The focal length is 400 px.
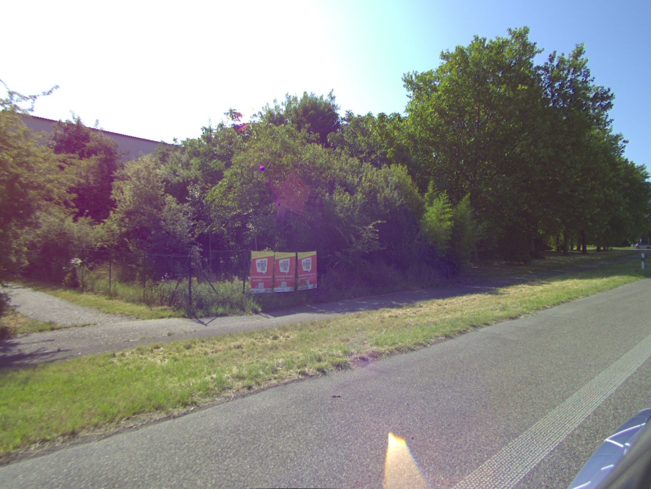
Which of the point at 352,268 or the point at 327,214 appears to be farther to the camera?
the point at 327,214

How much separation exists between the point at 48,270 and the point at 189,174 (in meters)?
8.16

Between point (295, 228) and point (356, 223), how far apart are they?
287 centimetres

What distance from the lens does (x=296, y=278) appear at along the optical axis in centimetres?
1292

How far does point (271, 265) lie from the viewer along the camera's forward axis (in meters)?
12.2

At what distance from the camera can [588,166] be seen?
25673mm

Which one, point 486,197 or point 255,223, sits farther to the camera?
point 486,197

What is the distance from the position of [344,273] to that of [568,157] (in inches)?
724

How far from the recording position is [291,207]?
15.3m

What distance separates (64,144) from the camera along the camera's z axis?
32.5 meters

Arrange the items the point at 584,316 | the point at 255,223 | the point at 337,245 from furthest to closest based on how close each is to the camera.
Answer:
the point at 337,245 > the point at 255,223 > the point at 584,316

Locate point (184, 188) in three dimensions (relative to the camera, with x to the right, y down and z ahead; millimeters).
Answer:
(-7749, -2950, 21523)

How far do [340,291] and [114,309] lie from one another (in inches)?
280

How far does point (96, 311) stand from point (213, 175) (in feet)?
45.3

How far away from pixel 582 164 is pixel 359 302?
2385 cm

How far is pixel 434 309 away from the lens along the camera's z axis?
1000 centimetres

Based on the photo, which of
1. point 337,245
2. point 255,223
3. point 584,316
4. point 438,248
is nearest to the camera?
point 584,316

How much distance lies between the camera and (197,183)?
842 inches

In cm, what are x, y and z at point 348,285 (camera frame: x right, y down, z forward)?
(82, 142, 1464)

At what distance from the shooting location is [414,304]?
11808 millimetres

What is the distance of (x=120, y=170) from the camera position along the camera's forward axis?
77.5 ft

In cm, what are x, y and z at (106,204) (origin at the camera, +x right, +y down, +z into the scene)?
(-1447, -252, 2563)
